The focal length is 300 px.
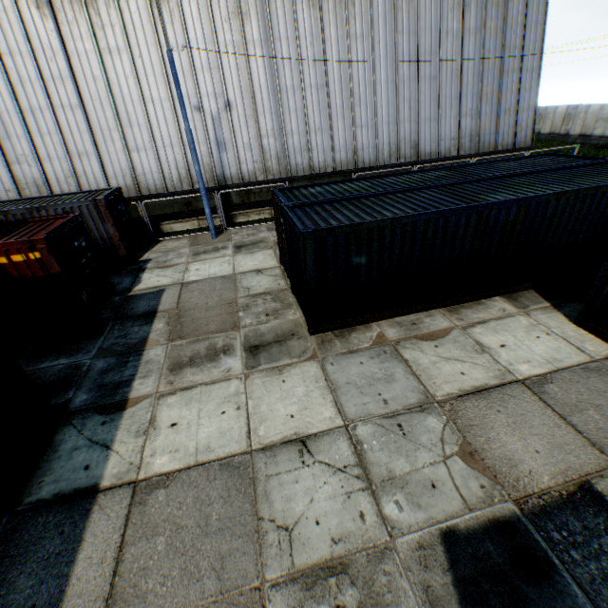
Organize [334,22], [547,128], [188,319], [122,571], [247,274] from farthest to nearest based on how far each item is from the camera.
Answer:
[547,128], [334,22], [247,274], [188,319], [122,571]

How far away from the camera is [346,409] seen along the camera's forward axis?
636 cm

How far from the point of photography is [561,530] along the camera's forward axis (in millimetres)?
4336

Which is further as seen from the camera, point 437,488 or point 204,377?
point 204,377

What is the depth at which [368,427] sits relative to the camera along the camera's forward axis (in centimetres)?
598

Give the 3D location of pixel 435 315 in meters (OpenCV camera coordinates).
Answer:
(3.84, 0.35, 8.88)

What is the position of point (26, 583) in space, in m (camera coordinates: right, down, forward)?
(-3.93, 3.96, 4.30)

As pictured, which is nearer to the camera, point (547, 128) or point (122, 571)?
point (122, 571)

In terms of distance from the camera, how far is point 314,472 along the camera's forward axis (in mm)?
5305

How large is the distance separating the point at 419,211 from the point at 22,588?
10144mm

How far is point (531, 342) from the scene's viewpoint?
762 centimetres

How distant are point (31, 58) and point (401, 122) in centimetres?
1969

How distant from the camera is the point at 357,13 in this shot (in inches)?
662

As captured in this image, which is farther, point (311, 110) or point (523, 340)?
point (311, 110)

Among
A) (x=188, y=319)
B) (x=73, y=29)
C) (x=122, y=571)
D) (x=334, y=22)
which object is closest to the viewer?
(x=122, y=571)

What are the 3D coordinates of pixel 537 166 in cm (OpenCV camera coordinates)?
(872, -513, 1137)

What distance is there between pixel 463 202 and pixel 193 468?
902cm

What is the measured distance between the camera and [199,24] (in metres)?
15.5

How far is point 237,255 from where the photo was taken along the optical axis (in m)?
14.0

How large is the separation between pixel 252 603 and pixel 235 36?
2183 centimetres

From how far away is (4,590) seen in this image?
426cm

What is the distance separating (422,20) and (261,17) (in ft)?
30.5

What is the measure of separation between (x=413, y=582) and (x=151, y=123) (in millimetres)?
20615
